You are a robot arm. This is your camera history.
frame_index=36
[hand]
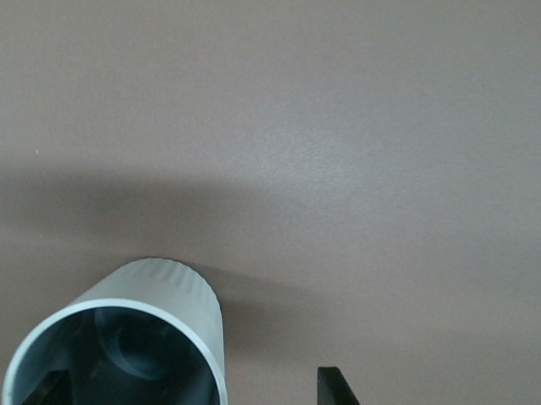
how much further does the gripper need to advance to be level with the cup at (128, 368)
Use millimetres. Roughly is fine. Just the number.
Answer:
59
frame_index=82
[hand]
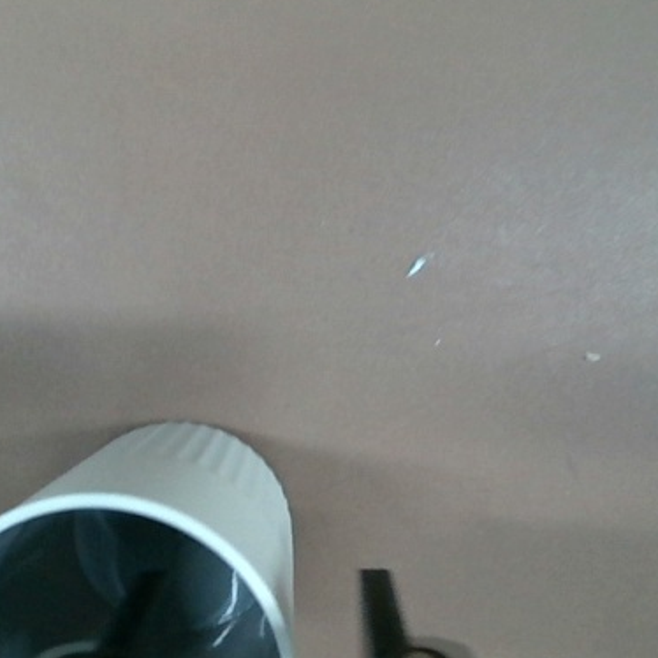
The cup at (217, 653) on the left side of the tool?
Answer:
yes
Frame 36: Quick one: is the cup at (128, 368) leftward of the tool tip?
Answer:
yes
